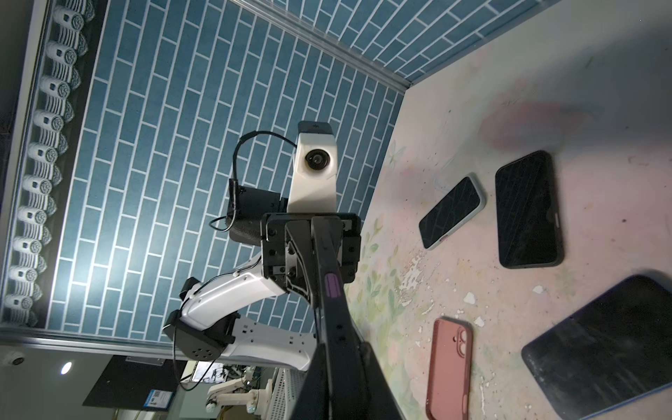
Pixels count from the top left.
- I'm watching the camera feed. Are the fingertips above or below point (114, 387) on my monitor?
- above
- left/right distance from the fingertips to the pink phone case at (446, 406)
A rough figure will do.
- right by 17 centimetres
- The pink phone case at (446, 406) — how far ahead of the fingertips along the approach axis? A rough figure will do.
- 14 centimetres
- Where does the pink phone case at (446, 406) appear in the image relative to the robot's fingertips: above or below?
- below
